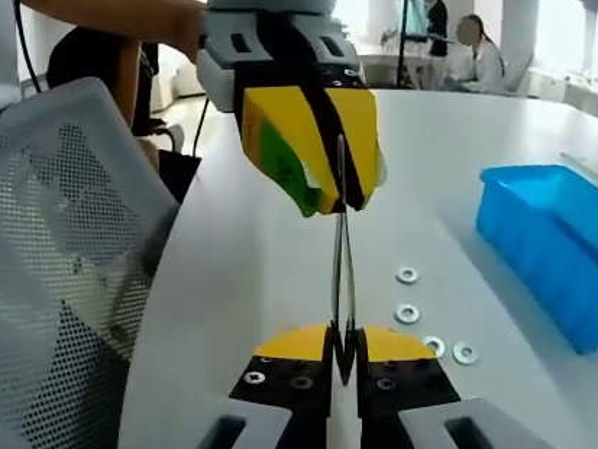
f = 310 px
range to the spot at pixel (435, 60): 77.5 inches
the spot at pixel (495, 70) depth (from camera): 68.9 inches
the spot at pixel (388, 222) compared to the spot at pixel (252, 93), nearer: The spot at pixel (252, 93)
